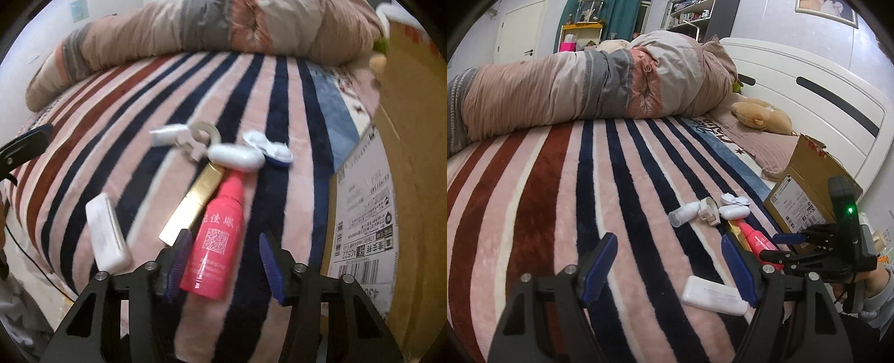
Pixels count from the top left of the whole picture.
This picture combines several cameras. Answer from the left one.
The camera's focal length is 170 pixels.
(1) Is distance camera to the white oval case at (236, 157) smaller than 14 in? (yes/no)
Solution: yes
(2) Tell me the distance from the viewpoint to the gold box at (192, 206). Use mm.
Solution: ~147 mm
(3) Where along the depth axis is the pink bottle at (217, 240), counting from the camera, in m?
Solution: ~0.115 m
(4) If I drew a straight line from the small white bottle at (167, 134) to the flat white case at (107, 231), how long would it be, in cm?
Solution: ~12.6 cm
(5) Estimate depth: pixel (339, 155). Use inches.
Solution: ~7.4 in
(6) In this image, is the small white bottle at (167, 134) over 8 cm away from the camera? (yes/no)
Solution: yes
